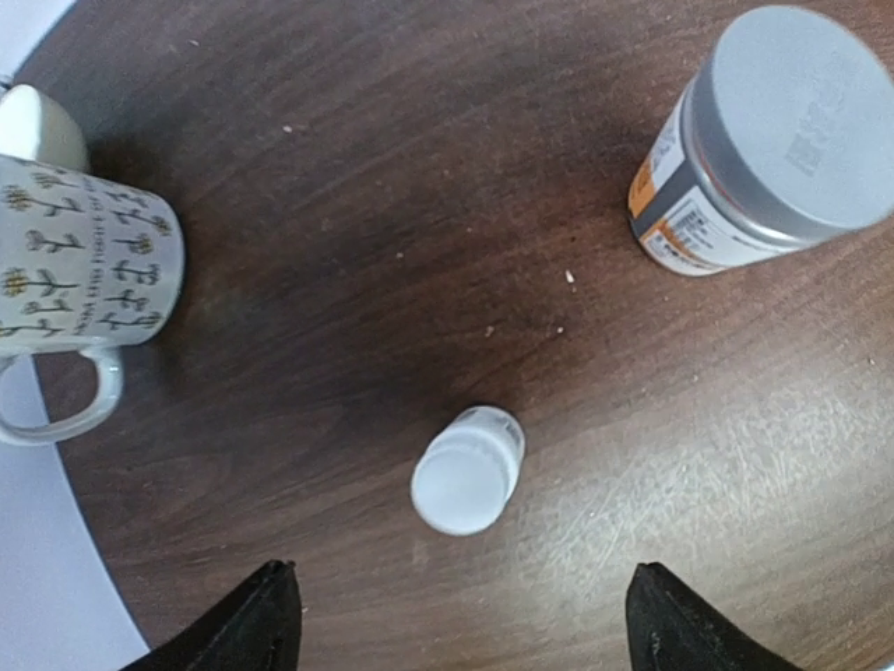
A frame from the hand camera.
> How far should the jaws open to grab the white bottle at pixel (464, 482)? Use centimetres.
around 2.9 centimetres
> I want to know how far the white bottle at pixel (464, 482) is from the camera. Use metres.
around 0.137 metres
